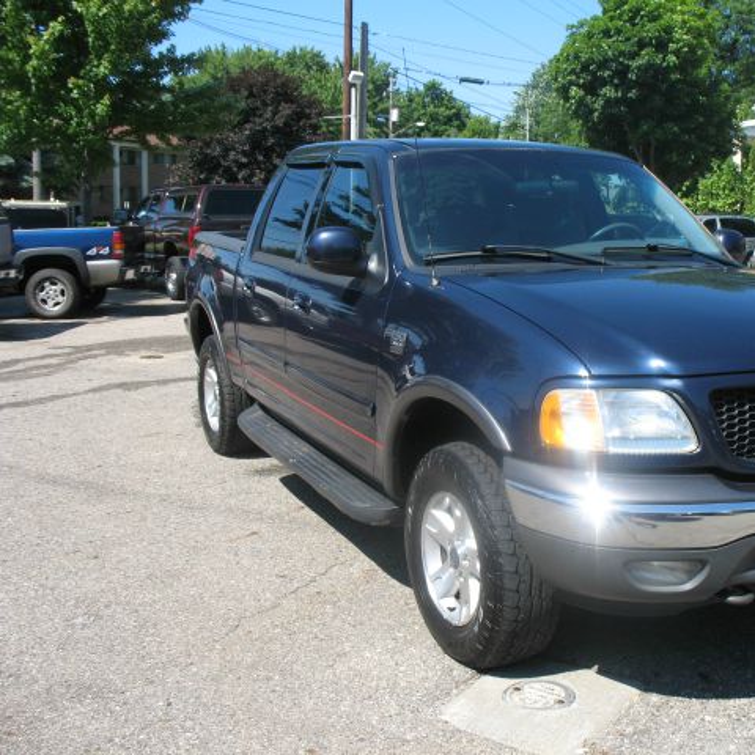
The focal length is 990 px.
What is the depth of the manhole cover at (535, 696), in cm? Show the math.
Edge pixels: (503, 695), (576, 695)
Actual span ≈ 25.6 cm
Span in pixels = 576 − 503 = 73 px
Distance from the camera = focal length × actual span ÷ span in pixels = 990 × 25.6 ÷ 73 = 347.2 cm
